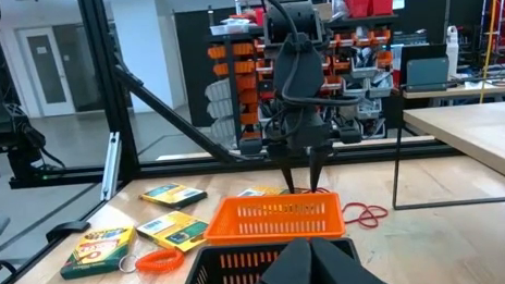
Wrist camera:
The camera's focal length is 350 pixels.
Q: Which way do you shift the gripper sideways to widen the gap between it and the orange tray located at (255, 220)?
A: right
Q: Would going 230 millimeters forward take the gripper's fingertips beyond the orange tray located at (255, 220)?
A: No
